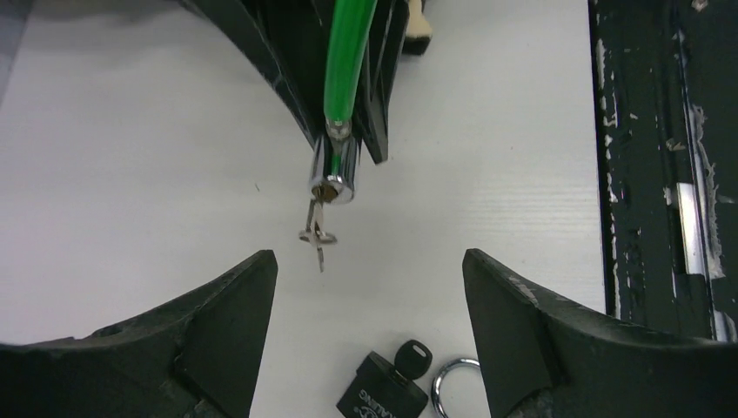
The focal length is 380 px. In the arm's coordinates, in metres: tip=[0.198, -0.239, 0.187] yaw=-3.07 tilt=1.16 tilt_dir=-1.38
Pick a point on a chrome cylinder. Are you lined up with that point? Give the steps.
Chrome cylinder: at (332, 183)
Going straight down, the gripper lands at: (429, 284)
Offset right in the image ≈ -0.016 m
Offset up in the image ≈ 0.032 m
Image right, in the arm's axes = (cos(yaw), sin(yaw)) = (cos(-3.07), sin(-3.07)) = (-0.997, -0.072)
Image up, in the arm's axes = (-sin(yaw), cos(yaw)) = (0.072, -0.997)
Move = offset right × image right + offset up × image up = -0.016 × (-0.997, -0.072) + 0.032 × (0.072, -0.997) = (0.018, -0.031) m
Target = tip + move = (0.198, -0.239) + (0.018, -0.031) = (0.216, -0.270) m
Distance to move = √(0.018² + (-0.031)²) = 0.036 m
Lined up (within 0.02 m)? 0.036 ≥ 0.02, so no
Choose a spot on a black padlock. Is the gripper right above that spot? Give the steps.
Black padlock: at (383, 395)
Going straight down, the gripper lands at: (429, 284)
Offset right in the image ≈ -0.035 m
Offset up in the image ≈ -0.082 m
Image right, in the arm's axes = (cos(yaw), sin(yaw)) = (cos(-3.07), sin(-3.07)) = (-0.997, -0.072)
Image up, in the arm's axes = (-sin(yaw), cos(yaw)) = (0.072, -0.997)
Move = offset right × image right + offset up × image up = -0.035 × (-0.997, -0.072) + (-0.082) × (0.072, -0.997) = (0.029, 0.084) m
Target = tip + move = (0.198, -0.239) + (0.029, 0.084) = (0.227, -0.155) m
Distance to move = √(0.029² + 0.084²) = 0.089 m
Lined up (within 0.02 m)? 0.089 ≥ 0.02, so no
